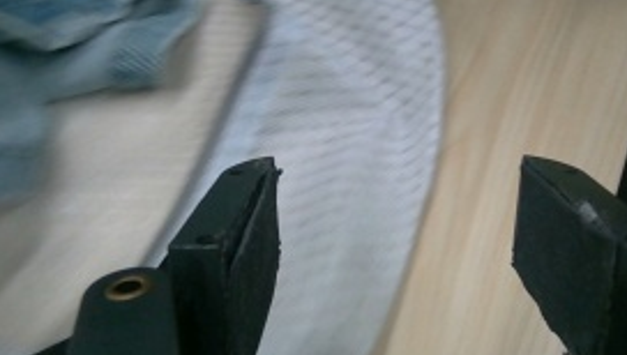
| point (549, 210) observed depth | 8.3cm |
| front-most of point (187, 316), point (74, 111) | Point (187, 316) |
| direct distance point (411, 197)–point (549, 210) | 9.7cm |
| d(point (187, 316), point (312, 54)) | 15.1cm |
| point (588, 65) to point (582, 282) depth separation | 14.1cm |
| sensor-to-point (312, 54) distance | 20.5cm |
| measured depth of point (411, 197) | 18.0cm |
